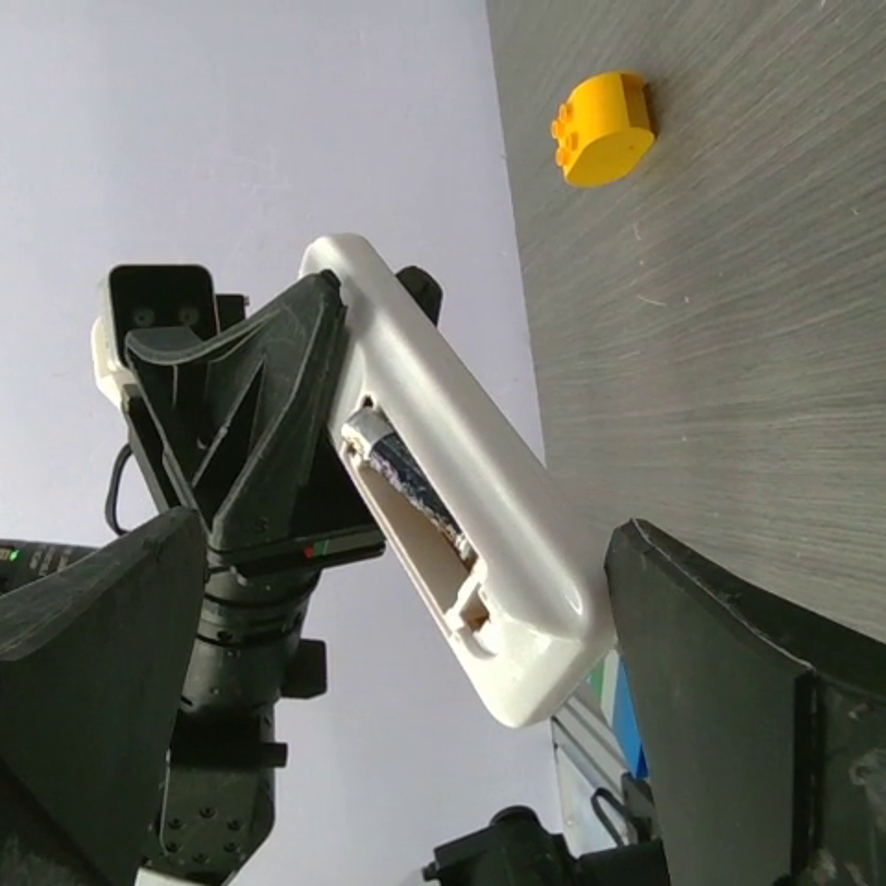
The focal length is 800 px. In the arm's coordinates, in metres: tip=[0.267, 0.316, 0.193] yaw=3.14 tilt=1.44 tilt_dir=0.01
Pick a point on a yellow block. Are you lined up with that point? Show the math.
Yellow block: at (604, 137)
Where the gripper would land, going straight down: (545, 521)
Offset right in the picture ≈ -0.274 m (measured parallel to the ground, though from here the point appears right of the landing spot)
Offset up in the picture ≈ -0.085 m (measured parallel to the ground, though from here the point appears above the landing spot)
Picture right, in the arm's axes = (cos(yaw), sin(yaw)) = (cos(3.14), sin(3.14)) = (-1.000, 0.002)
Picture up, in the arm's axes = (-sin(yaw), cos(yaw)) = (-0.002, -1.000)
Move = offset right * picture right + offset up * picture up = -0.274 * (-1.000, 0.002) + (-0.085) * (-0.002, -1.000) = (0.274, 0.084) m
Target = tip + move = (0.267, 0.316) + (0.274, 0.084) = (0.541, 0.400) m
Distance to move = sqrt(0.274^2 + 0.084^2) = 0.287 m
Lined up (within 0.02 m)? 0.287 >= 0.02, so no
